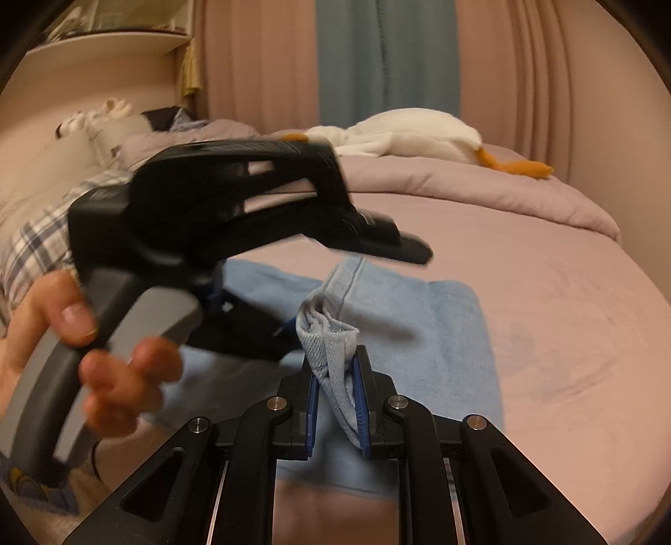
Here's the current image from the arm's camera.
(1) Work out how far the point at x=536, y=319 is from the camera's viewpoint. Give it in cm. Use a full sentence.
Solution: From where the picture was taken, the point at x=536, y=319 is about 22.2 cm away.
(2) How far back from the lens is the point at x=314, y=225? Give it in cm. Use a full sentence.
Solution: The distance between the lens and the point at x=314, y=225 is 10.4 cm.
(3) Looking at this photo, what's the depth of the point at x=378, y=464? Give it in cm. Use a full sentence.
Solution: From where the picture was taken, the point at x=378, y=464 is about 13.4 cm away.
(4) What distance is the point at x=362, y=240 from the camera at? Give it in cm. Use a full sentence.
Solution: The point at x=362, y=240 sits 11.3 cm from the camera.
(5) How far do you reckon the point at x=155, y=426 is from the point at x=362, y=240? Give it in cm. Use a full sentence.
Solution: In the real scene, the point at x=155, y=426 and the point at x=362, y=240 are separated by 21.5 cm, point to point.
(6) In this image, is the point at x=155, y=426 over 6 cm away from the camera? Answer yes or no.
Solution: yes
